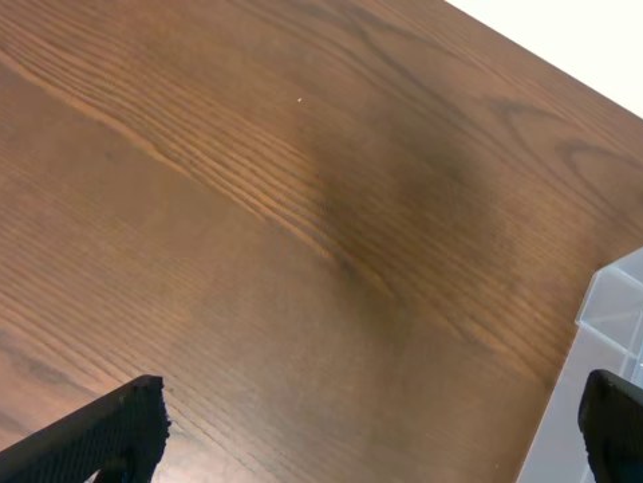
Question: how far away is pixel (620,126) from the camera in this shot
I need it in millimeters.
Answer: 478 millimeters

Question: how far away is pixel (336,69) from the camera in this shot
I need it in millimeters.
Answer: 464 millimeters

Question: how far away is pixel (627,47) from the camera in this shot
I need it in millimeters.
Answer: 433 millimeters

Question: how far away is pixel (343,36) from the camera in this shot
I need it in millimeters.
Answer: 477 millimeters

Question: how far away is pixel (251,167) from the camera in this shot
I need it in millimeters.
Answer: 422 millimeters

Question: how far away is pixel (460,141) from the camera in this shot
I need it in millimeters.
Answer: 451 millimeters

